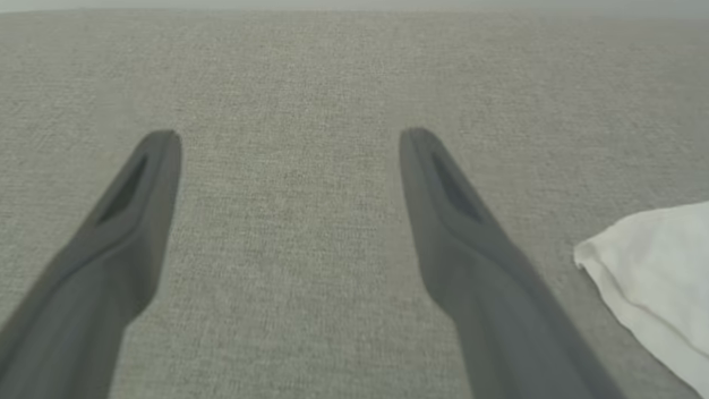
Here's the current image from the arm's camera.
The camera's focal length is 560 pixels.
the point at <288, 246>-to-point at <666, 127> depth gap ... 5 centimeters
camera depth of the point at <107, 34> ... 35 centimeters
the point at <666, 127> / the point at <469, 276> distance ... 23 centimeters
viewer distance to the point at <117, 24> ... 37 centimeters
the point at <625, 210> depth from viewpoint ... 23 centimeters
